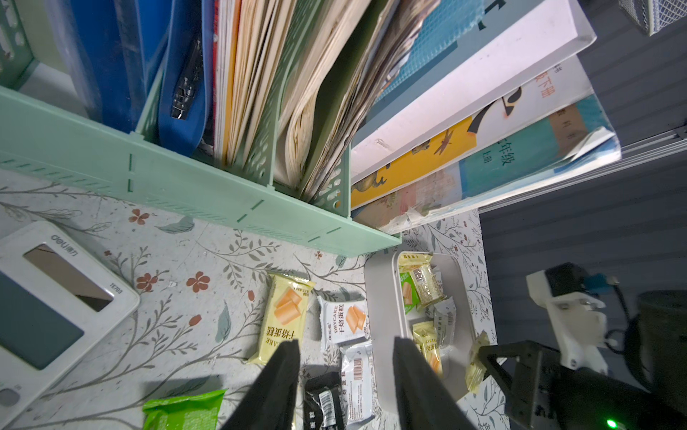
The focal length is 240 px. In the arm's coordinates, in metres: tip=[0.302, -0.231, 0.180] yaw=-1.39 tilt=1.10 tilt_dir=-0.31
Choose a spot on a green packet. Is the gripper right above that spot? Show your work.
Green packet: at (187, 412)
Where the gripper would land: (212, 342)
Offset right in the picture ≈ -0.012 m
Offset up in the picture ≈ -0.043 m
Picture right, in the arm's axes = (cos(yaw), sin(yaw)) = (cos(-1.39), sin(-1.39)) = (0.180, -0.984)
Picture up, in the arm's axes = (-sin(yaw), cos(yaw)) = (0.984, 0.180)
Move = offset right × picture right + offset up × picture up = -0.012 × (0.180, -0.984) + (-0.043) × (0.984, 0.180) = (-0.044, 0.004) m
New position = tip + move = (0.302, -0.231) + (-0.044, 0.004) = (0.258, -0.227) m
Length of the move = √((-0.044)² + 0.004²) = 0.044 m
Lined up (within 0.02 m)? 0.044 ≥ 0.02, so no
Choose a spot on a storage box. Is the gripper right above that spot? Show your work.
Storage box: at (390, 321)
Where the gripper would land: (212, 342)
Offset right in the picture ≈ 0.192 m
Offset up in the picture ≈ 0.018 m
Picture right, in the arm's axes = (cos(yaw), sin(yaw)) = (cos(-1.39), sin(-1.39)) = (0.180, -0.984)
Picture up, in the arm's axes = (-sin(yaw), cos(yaw)) = (0.984, 0.180)
Move = offset right × picture right + offset up × picture up = 0.192 × (0.180, -0.984) + 0.018 × (0.984, 0.180) = (0.052, -0.186) m
New position = tip + move = (0.302, -0.231) + (0.052, -0.186) = (0.354, -0.417) m
Length of the move = √(0.052² + (-0.186)²) = 0.193 m
Lined up (within 0.02 m)? 0.193 ≥ 0.02, so no
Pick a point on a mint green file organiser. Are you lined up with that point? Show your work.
Mint green file organiser: at (58, 147)
Where the gripper would land: (212, 342)
Offset right in the picture ≈ -0.119 m
Offset up in the picture ≈ 0.097 m
Picture right, in the arm's axes = (cos(yaw), sin(yaw)) = (cos(-1.39), sin(-1.39)) = (0.180, -0.984)
Picture up, in the arm's axes = (-sin(yaw), cos(yaw)) = (0.984, 0.180)
Move = offset right × picture right + offset up × picture up = -0.119 × (0.180, -0.984) + 0.097 × (0.984, 0.180) = (0.074, 0.135) m
New position = tip + move = (0.302, -0.231) + (0.074, 0.135) = (0.376, -0.096) m
Length of the move = √(0.074² + 0.135²) = 0.154 m
Lined up (within 0.02 m)? 0.154 ≥ 0.02, so no
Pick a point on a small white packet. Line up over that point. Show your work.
Small white packet: at (342, 315)
Where the gripper would land: (212, 342)
Offset right in the picture ≈ 0.130 m
Offset up in the picture ≈ 0.023 m
Picture right, in the arm's axes = (cos(yaw), sin(yaw)) = (cos(-1.39), sin(-1.39)) = (0.180, -0.984)
Picture up, in the arm's axes = (-sin(yaw), cos(yaw)) = (0.984, 0.180)
Move = offset right × picture right + offset up × picture up = 0.130 × (0.180, -0.984) + 0.023 × (0.984, 0.180) = (0.046, -0.124) m
New position = tip + move = (0.302, -0.231) + (0.046, -0.124) = (0.348, -0.355) m
Length of the move = √(0.046² + (-0.124)²) = 0.132 m
Lined up before moving (within 0.02 m)? 0.132 ≥ 0.02, so no
